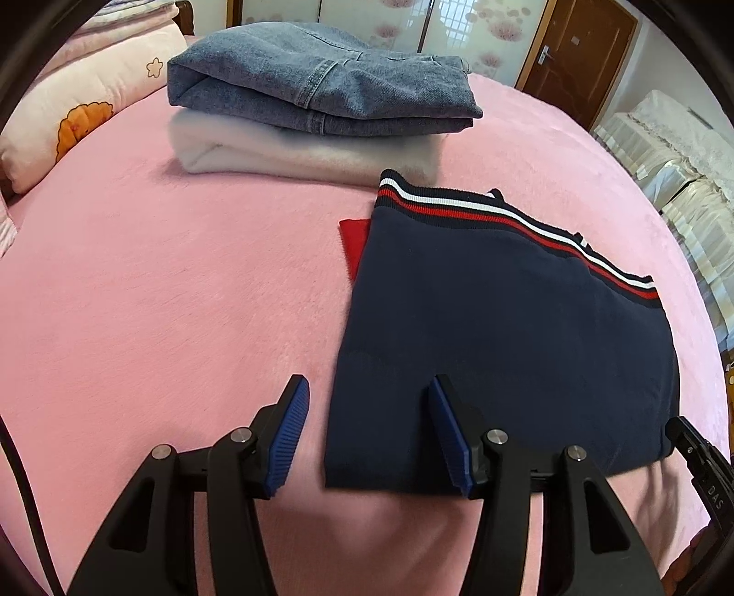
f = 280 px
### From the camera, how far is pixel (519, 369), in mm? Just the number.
125

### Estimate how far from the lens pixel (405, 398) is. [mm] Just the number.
117

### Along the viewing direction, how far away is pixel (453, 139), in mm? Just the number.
309

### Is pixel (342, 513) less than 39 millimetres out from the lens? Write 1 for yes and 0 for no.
0

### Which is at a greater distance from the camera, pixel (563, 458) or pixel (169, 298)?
pixel (169, 298)

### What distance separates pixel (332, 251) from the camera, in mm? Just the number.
171

